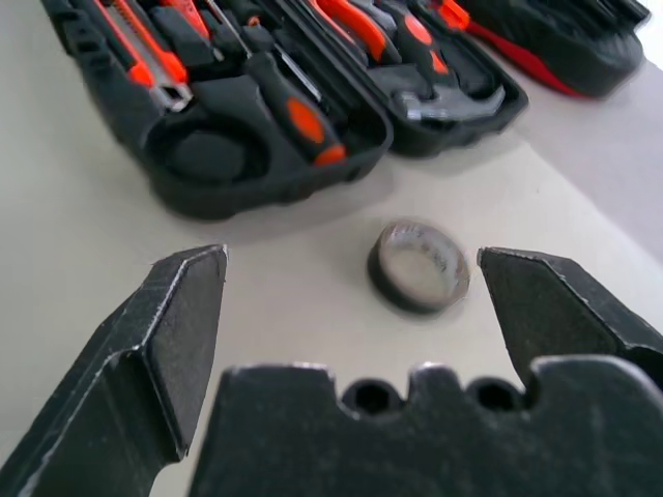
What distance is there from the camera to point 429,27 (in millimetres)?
330

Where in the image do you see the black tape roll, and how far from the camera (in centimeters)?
[420,266], 20.4 centimeters

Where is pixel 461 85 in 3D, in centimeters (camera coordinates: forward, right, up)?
(29.9, 10.0, 11.9)

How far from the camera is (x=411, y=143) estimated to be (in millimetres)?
254

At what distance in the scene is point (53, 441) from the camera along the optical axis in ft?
0.17

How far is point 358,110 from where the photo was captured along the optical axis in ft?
0.82

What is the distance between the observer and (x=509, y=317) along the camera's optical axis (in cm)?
9.1

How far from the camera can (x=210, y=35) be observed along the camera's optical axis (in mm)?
246

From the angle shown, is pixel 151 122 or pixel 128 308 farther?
pixel 151 122

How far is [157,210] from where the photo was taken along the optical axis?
0.625 feet

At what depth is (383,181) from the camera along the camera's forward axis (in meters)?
0.24

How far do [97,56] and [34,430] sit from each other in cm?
21.2

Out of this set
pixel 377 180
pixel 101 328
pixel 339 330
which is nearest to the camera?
pixel 101 328

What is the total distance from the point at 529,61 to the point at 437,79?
0.498 feet

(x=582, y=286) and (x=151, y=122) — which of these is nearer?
(x=582, y=286)

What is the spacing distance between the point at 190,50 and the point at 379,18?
15.5 cm

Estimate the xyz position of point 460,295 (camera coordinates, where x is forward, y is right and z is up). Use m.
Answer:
(0.202, 0.067, -0.024)

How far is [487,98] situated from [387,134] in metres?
0.12
